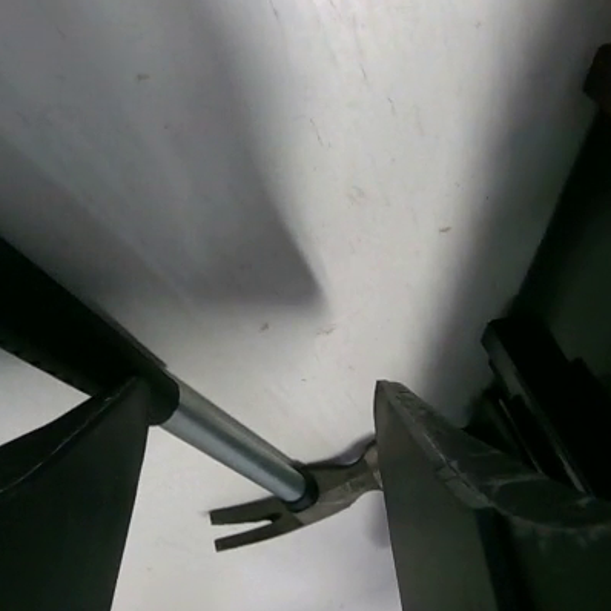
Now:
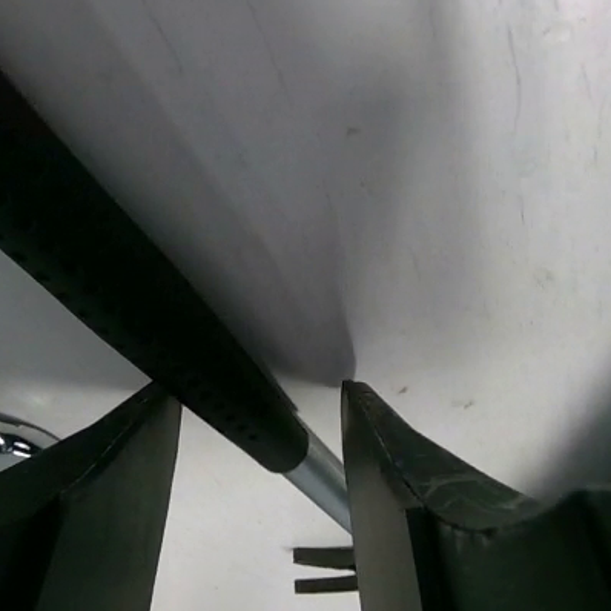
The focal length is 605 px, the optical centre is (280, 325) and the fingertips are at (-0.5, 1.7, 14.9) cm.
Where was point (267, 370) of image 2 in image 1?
[124, 331]
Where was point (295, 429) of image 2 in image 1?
[165, 382]
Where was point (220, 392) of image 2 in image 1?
[84, 358]
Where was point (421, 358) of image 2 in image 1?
[270, 291]
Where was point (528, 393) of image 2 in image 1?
[379, 311]
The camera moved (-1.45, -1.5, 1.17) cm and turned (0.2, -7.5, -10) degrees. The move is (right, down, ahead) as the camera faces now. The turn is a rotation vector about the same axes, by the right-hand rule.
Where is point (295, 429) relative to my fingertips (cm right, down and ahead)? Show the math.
In image 1: (165, 382)
Lens distortion: small
Corrected for the turn = (165, 382) rotated by (-0.2, 7.5, 10) degrees = (237, 369)
Disparity in y = 369 - 429 = -60 px
Pixels from centre = 369 - 325 = 44 px
Depth = (focal length * move down - pixels from centre * move ahead) / disparity = (605 * (-1.5) - 44 * 1.17) / (-60) = (-907.5 - 51.48) / (-60) = -958.98 / (-60) = 16.0 cm
Right of the camera = (x - centre x) * depth / focal length = (295 - 280) * 16.0 / 605 = 0.4 cm
Down from the camera = (y - centre y) * depth / focal length = (429 - 325) * 16.0 / 605 = 2.8 cm
From the fingertips = (right, down, depth) - fingertips = (0.4, 2.8, 16.0) - (-0.5, 1.7, 14.9) = (0.9, 1.1, 1.1) cm
Would closing now pinch that exact spot? maybe
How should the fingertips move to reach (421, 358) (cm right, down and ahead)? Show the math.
In image 1: (270, 291)
Lens distortion: small
Corrected for the turn = (270, 291) rotated by (-0.2, 7.5, 10) degrees = (355, 299)
Disparity in x = 355 - 421 = -66 px
Pixels from centre = 355 - 280 = 75 px
Depth = (focal length * move right - pixels from centre * move ahead) / disparity = (605 * (-1.45) - 75 * 1.17) / (-66) = (-877.25 - 87.75) / (-66) = -965 / (-66) = 14.6 cm
Right of the camera = (x - centre x) * depth / focal length = (421 - 280) * 14.6 / 605 = 3.4 cm
Down from the camera = (y - centre y) * depth / focal length = (358 - 325) * 14.6 / 605 = 0.8 cm
From the fingertips = (right, down, depth) - fingertips = (3.4, 0.8, 14.6) - (-0.5, 1.7, 14.9) = (3.9, -0.9, -0.3) cm
Would closing now pinch that exact spot? maybe
